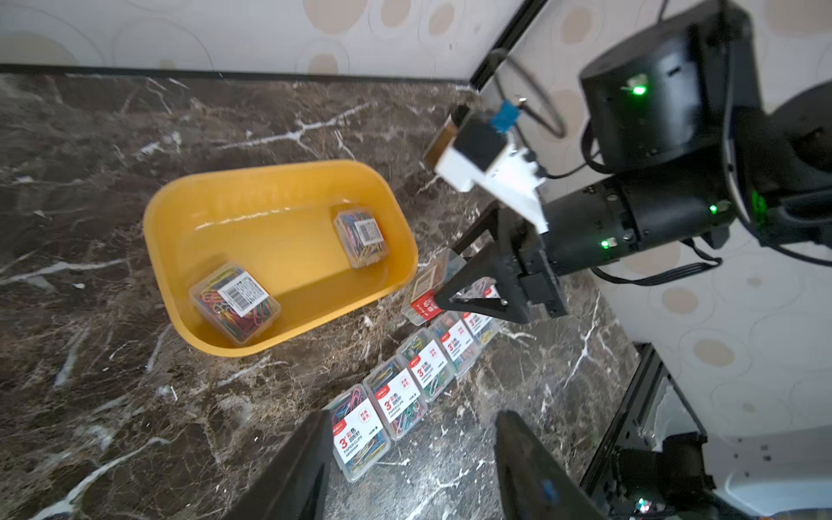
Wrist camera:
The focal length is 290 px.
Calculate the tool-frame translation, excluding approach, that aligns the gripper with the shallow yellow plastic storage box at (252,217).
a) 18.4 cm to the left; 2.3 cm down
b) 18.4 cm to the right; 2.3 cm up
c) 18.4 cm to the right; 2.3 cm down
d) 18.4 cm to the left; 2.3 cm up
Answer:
a
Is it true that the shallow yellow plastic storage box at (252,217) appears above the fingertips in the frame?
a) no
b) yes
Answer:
b
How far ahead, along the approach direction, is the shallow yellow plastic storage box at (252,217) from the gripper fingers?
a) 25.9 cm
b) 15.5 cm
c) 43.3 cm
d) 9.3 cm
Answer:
a
